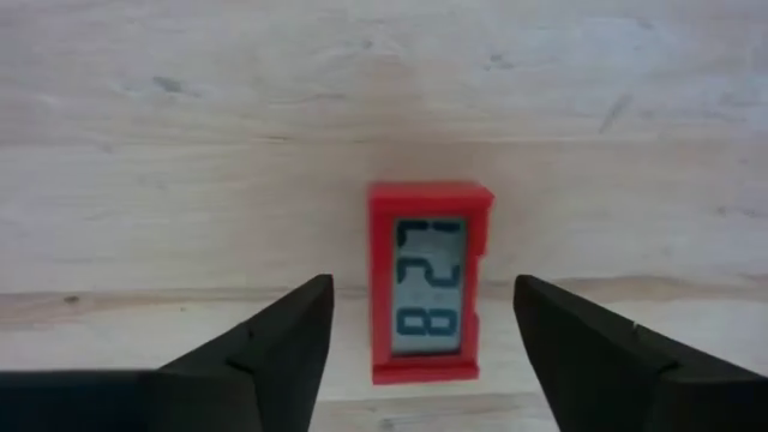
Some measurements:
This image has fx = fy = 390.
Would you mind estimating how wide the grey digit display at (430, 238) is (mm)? 21 millimetres.
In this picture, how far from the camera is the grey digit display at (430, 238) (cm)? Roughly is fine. 11 centimetres.
